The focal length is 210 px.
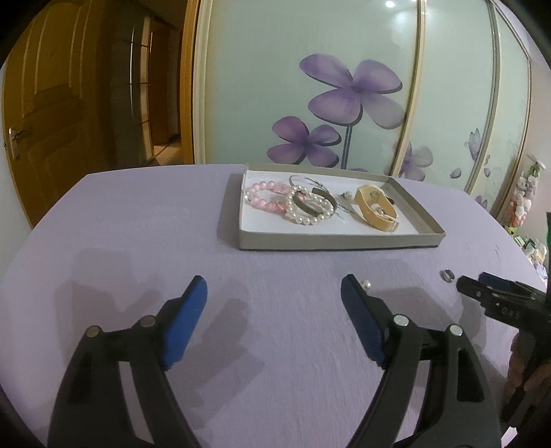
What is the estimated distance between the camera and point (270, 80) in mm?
581

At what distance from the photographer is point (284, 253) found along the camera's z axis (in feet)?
0.746

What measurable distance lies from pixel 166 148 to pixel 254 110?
273.9 cm

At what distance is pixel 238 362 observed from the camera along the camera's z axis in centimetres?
13.0

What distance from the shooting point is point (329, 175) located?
0.379 meters

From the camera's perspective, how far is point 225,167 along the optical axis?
40.1 cm

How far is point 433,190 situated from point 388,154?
0.397m

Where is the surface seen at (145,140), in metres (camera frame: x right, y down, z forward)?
(-1.599, -1.047, 2.101)

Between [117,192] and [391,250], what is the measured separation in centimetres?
45.0

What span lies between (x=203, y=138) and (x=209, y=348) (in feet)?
2.257

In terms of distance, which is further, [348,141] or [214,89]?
[348,141]

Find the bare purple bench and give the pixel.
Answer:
[138,224]

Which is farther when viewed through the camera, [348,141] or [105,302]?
[348,141]

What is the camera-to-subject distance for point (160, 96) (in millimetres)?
2312

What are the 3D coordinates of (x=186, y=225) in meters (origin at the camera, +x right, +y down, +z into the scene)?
(-0.110, 0.001, 0.250)

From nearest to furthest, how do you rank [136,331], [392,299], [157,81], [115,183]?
[136,331] → [392,299] → [115,183] → [157,81]

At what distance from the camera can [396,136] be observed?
73.7cm

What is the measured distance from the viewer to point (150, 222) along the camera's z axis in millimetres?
246
